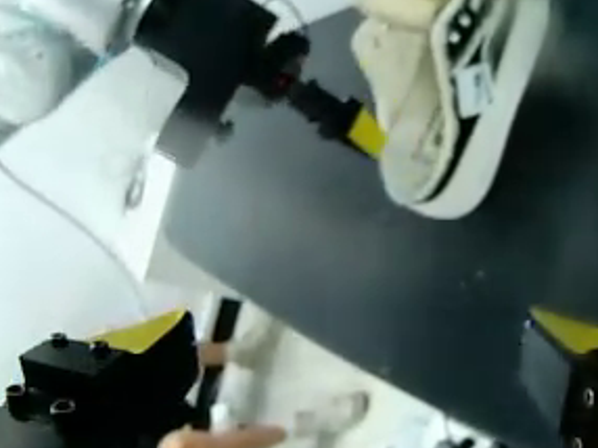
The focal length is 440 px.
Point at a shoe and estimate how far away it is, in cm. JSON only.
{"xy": [446, 45], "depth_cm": 28.1}
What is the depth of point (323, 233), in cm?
45.0
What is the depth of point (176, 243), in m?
0.721
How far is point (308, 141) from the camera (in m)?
0.522
